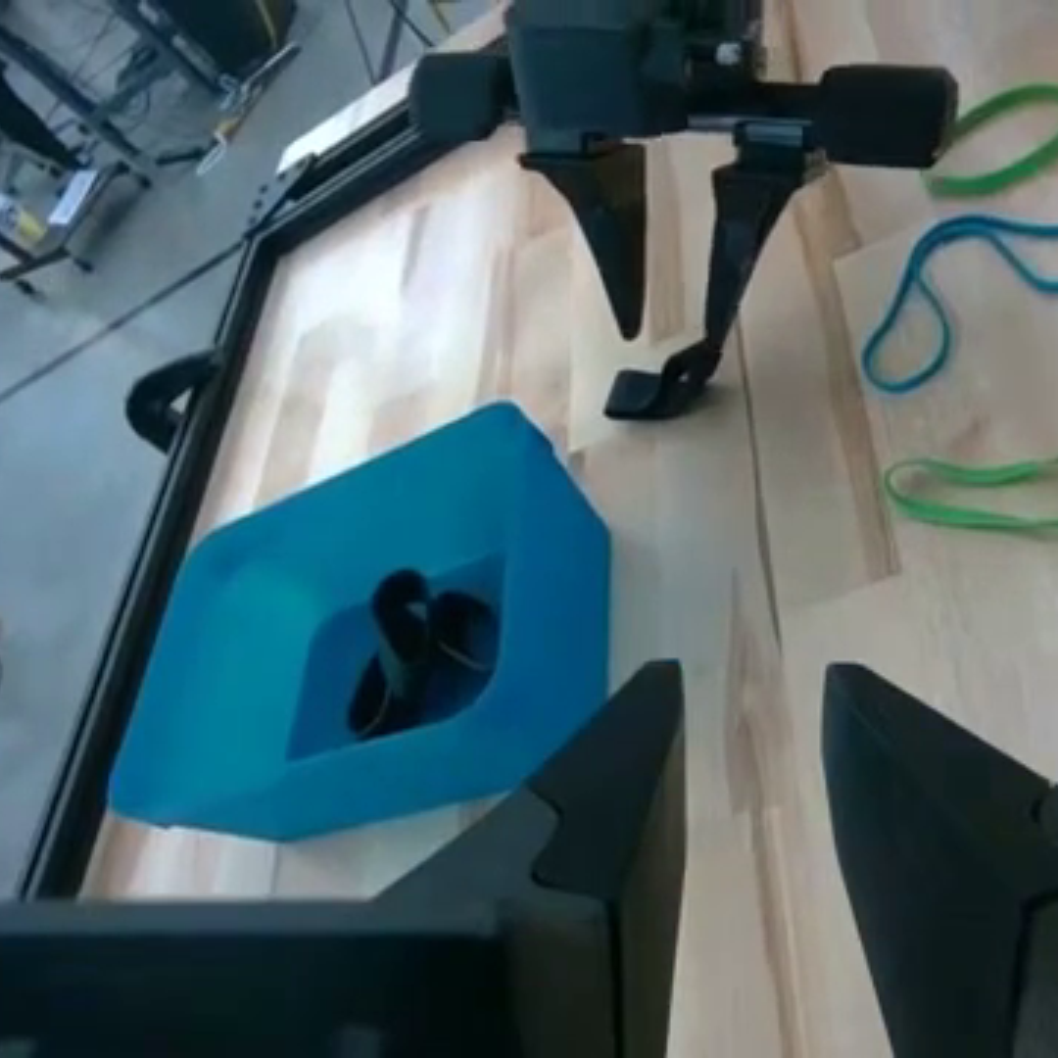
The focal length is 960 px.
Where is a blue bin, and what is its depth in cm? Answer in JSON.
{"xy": [462, 509], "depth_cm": 38.5}
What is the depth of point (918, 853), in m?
0.08
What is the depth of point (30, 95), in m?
3.79
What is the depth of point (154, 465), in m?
2.64
